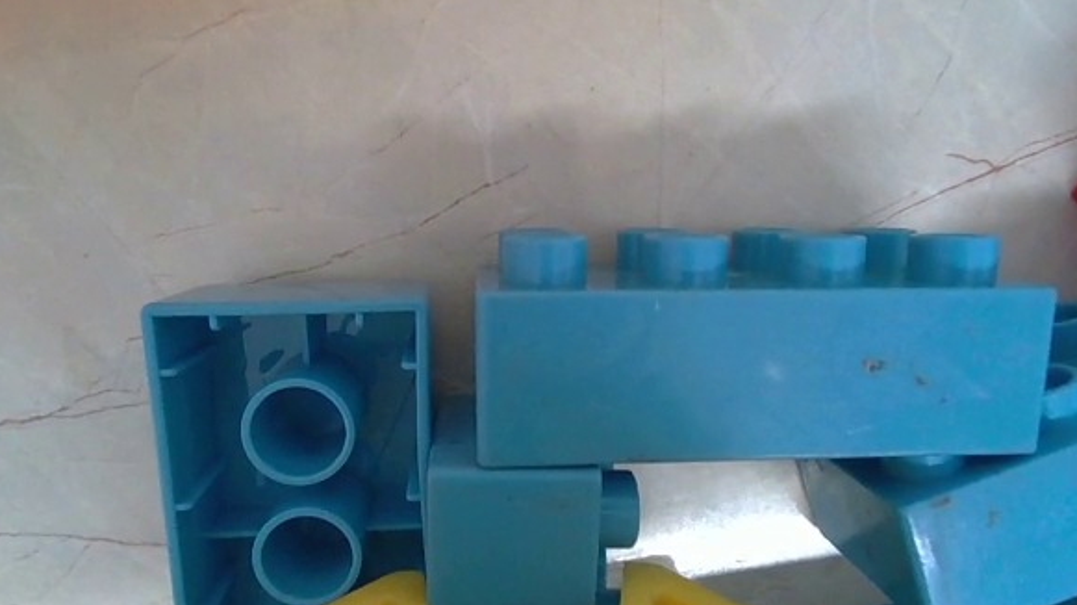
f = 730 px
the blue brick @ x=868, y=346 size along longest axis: 62 mm.
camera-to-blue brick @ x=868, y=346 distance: 78 mm.
